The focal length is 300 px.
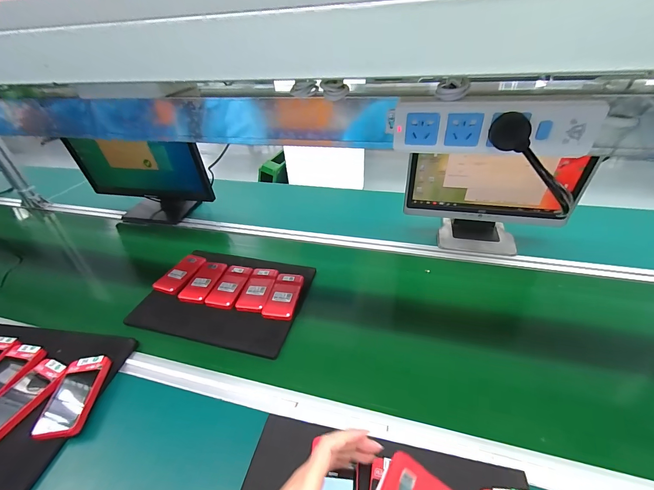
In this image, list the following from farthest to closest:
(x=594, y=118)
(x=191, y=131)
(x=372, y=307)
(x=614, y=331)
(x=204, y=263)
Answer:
(x=372, y=307)
(x=191, y=131)
(x=614, y=331)
(x=204, y=263)
(x=594, y=118)

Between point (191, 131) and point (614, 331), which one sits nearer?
point (614, 331)

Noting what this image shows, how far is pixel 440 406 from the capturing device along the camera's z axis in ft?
3.38

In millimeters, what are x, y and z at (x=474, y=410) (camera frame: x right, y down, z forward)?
(496, 557, 1004)

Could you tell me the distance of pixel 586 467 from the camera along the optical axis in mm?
405

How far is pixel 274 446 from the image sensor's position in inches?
16.69

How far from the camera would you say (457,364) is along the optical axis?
3.400 feet

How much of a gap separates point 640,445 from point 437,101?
1135mm

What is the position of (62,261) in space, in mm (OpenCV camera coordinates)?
(-1170, 74, 1321)

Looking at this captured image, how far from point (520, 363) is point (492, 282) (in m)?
0.30

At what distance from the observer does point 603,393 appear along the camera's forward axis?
87.9 centimetres

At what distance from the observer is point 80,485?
41.3cm

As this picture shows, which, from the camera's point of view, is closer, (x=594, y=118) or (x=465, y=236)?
(x=594, y=118)

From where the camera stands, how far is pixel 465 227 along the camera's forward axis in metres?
0.81

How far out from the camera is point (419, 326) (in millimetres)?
1053

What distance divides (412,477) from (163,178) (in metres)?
0.98

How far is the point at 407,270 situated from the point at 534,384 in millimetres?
544

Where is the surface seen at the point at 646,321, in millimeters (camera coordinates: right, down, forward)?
(828, 200, 774)

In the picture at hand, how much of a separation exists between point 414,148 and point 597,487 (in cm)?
46.5

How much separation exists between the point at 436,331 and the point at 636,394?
1.751 feet

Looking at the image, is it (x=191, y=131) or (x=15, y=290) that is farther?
(x=191, y=131)

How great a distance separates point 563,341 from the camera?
918mm

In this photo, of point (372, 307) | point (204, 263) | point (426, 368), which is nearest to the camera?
point (204, 263)
